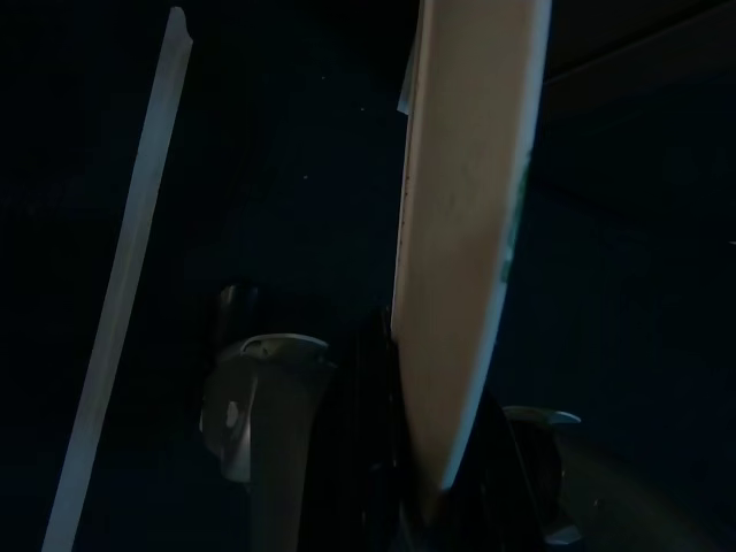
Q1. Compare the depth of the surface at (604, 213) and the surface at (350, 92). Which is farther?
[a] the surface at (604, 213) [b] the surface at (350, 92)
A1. [a] the surface at (604, 213)

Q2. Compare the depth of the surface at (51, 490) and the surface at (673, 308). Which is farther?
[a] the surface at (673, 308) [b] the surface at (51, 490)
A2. [a] the surface at (673, 308)

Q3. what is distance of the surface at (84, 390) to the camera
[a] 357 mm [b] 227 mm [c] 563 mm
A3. [c] 563 mm

